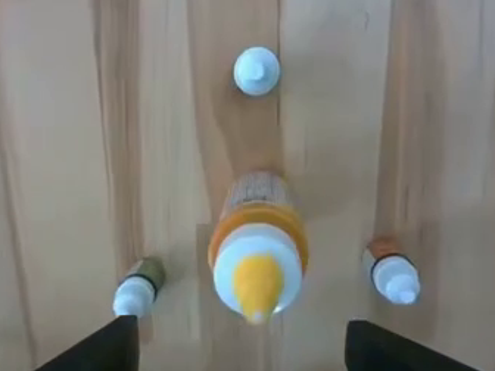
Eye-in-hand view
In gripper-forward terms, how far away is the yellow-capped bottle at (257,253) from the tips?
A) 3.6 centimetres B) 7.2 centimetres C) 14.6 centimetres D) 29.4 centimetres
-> A) 3.6 centimetres
